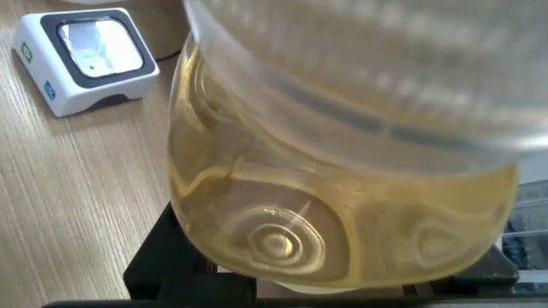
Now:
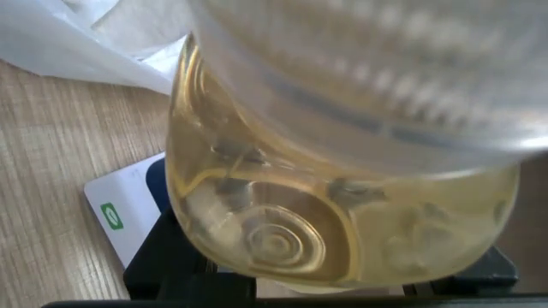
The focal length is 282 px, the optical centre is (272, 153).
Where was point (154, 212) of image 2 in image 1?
[50, 47]
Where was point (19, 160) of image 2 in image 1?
out of view
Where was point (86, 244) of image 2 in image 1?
[20, 80]
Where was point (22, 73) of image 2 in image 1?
out of view
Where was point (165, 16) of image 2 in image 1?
out of view
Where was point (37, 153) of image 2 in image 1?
out of view
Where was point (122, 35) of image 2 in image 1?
out of view
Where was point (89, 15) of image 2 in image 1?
out of view
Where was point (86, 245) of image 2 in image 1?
[20, 82]
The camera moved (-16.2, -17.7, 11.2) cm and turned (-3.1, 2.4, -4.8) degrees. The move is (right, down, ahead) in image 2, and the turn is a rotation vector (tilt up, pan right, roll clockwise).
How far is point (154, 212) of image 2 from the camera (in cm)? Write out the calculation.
In image 1: (50, 47)
Lens distortion: small
Corrected for the turn = (50, 47) rotated by (3.1, -2.4, 4.8) degrees = (35, 5)
Disparity in y = 5 - 212 = -207 px
Pixels from centre = 5 - 153 = -148 px
Depth = (focal length × move down - pixels from centre × move ahead) / disparity = (282 × (-17.7) - (-148) × 11.2) / (-207) = (-4991.4 - (-1657.6)) / (-207) = -3333.8 / (-207) = 16.1 cm
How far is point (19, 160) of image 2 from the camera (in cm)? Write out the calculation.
In image 1: out of view, so can't triangulate
Depth ≈ 16.2 cm
